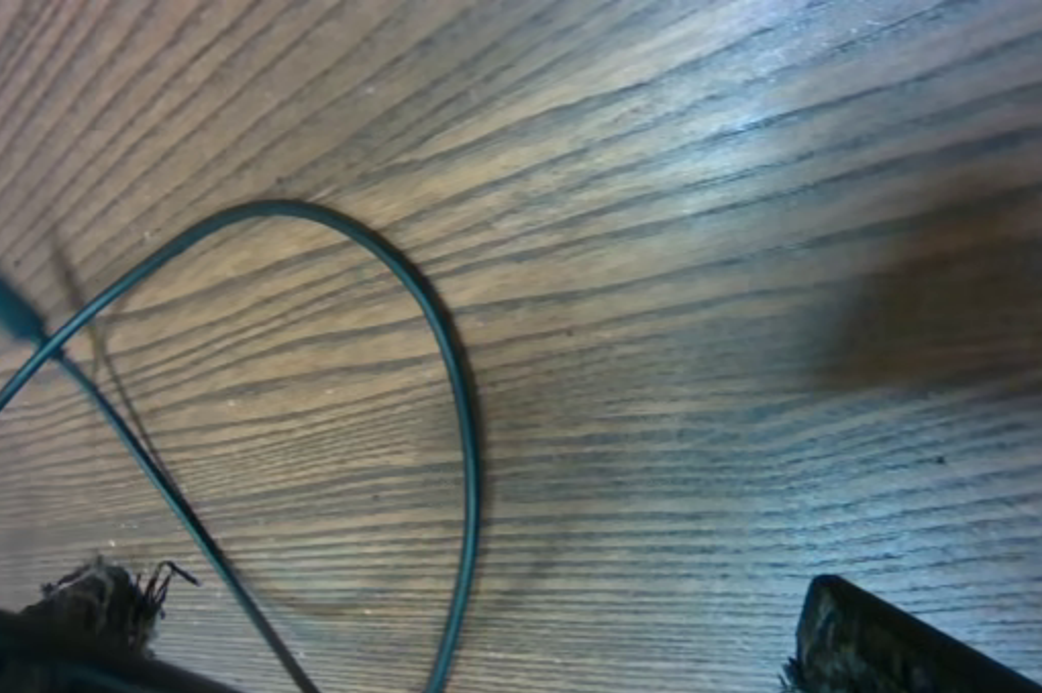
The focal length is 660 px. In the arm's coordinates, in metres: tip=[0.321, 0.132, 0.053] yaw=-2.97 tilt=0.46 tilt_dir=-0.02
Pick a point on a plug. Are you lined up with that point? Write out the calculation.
Plug: pixel (9, 308)
Where the gripper would land: (606, 436)
Error right in the image ≈ -0.229 m
Error up in the image ≈ 0.001 m
Image right, in the arm's axes = (cos(yaw), sin(yaw)) = (cos(-2.97), sin(-2.97)) = (-0.985, -0.171)
Image up, in the arm's axes = (-sin(yaw), cos(yaw)) = (0.171, -0.985)
Move = error right · image right + error up · image up = -0.229 · (-0.985, -0.171) + 0.001 · (0.171, -0.985) = (0.226, 0.038) m
Target = tip + move = (0.321, 0.132) + (0.226, 0.038) = (0.547, 0.170) m
Distance to move = √(0.226² + 0.038²) = 0.229 m
Lined up (within 0.02 m)? 0.229 ≥ 0.02, so no
